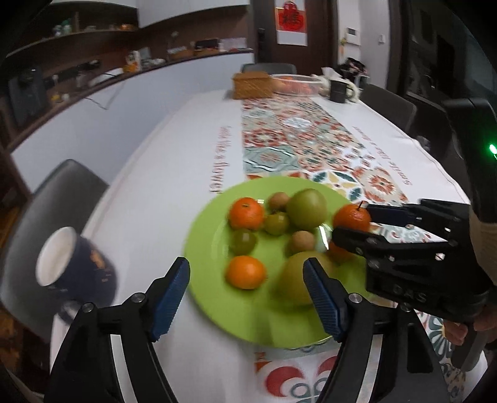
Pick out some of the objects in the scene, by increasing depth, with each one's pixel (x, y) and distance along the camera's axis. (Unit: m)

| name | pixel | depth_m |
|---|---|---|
| green pear | [291, 285] | 0.148 |
| green plate | [257, 316] | 0.154 |
| brown longan | [300, 241] | 0.191 |
| green pear | [307, 210] | 0.198 |
| brown longan | [278, 201] | 0.233 |
| floral table runner | [282, 135] | 0.421 |
| black mug | [338, 89] | 0.621 |
| brown wicker basket | [256, 84] | 0.646 |
| clear plastic fruit basket | [294, 85] | 0.675 |
| gray chair | [270, 68] | 0.989 |
| brown wicker basket | [186, 53] | 1.294 |
| brown wicker basket | [205, 52] | 1.305 |

